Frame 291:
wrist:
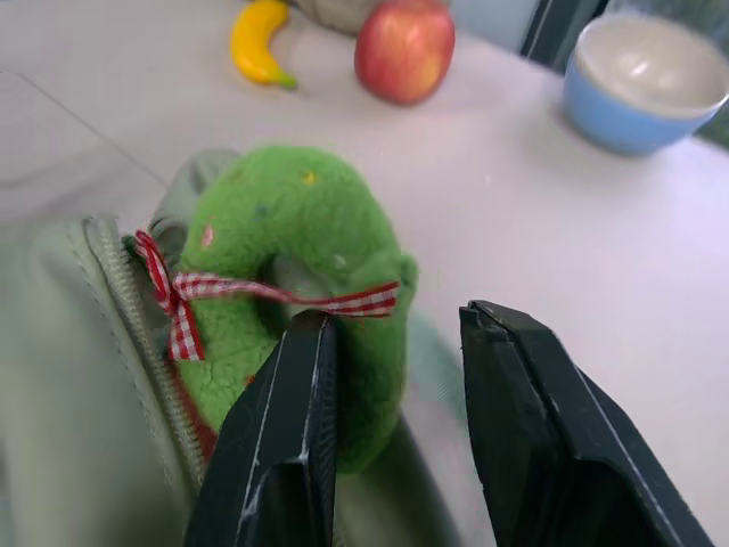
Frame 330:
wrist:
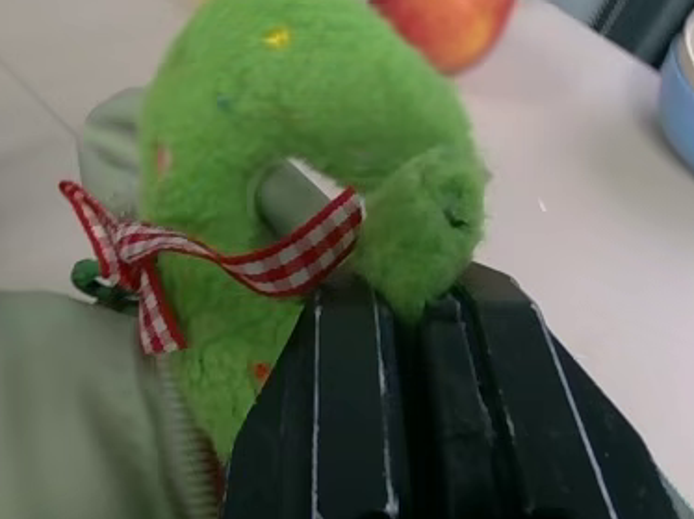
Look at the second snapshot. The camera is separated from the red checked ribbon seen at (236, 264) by 10 cm.
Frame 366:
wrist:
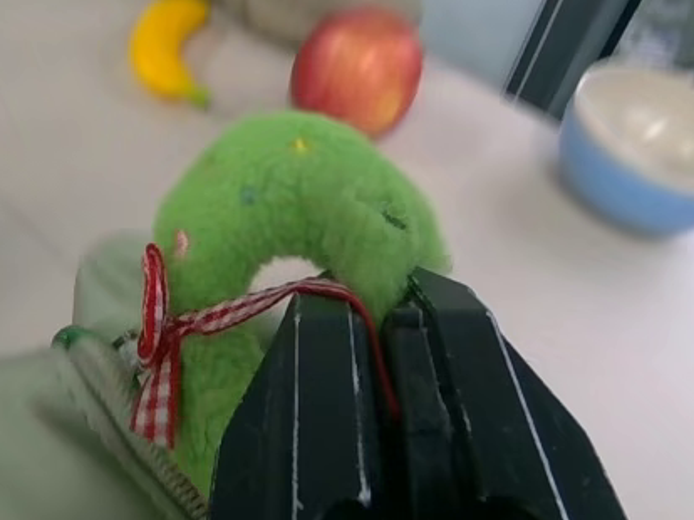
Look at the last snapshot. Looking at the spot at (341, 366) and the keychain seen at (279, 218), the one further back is the keychain seen at (279, 218).
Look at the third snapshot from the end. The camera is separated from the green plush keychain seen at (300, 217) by 9 cm.
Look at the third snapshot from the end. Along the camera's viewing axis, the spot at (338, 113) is 39 cm out.
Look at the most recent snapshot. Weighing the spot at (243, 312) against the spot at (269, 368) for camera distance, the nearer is the spot at (269, 368).
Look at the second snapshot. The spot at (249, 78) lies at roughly 9 cm from the camera.
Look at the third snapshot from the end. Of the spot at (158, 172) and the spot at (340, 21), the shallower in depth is the spot at (158, 172).
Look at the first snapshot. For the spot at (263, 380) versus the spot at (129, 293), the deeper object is the spot at (129, 293).
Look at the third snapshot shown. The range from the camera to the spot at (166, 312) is 11 cm.
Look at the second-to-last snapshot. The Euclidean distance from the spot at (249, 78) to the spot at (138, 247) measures 4 cm.
